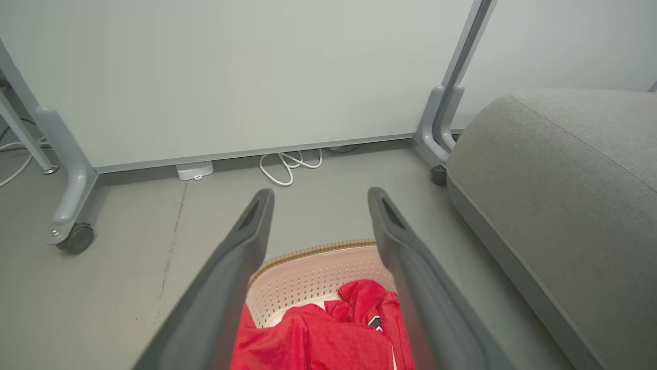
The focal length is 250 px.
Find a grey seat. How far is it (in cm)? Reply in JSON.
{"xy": [553, 161], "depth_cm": 39.4}
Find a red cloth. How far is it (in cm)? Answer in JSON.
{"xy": [320, 339], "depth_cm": 35.3}
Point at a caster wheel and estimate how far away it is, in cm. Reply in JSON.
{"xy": [78, 240], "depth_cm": 49.4}
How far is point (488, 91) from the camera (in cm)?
80.9
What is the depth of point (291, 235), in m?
0.59
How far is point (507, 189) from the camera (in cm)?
46.8
